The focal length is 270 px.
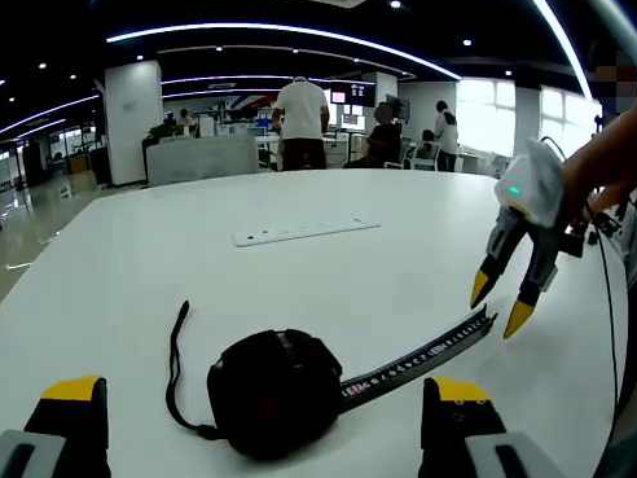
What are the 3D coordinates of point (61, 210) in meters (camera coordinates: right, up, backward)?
(-4.095, 0.577, -2.933)

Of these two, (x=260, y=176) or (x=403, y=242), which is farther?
(x=260, y=176)

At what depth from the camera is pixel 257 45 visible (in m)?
4.09

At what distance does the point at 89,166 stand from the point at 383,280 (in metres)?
5.94

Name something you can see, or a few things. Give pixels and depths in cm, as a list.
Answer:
- case (275,390): 13.4 cm

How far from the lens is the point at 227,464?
0.13 m

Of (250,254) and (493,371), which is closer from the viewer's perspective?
(493,371)

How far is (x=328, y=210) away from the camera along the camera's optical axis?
0.65m

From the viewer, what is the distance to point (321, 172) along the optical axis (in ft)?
3.67

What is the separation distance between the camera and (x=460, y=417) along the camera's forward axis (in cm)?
7.2

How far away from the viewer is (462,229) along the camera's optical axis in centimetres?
60.7

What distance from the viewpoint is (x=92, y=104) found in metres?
3.71

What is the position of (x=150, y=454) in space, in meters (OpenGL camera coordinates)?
(-0.117, -0.158, -0.124)

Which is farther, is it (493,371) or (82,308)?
(82,308)

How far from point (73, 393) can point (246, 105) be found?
6.39 metres

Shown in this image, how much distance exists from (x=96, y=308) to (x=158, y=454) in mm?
231

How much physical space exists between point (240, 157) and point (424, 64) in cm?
548.2

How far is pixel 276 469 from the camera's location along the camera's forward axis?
0.447ft
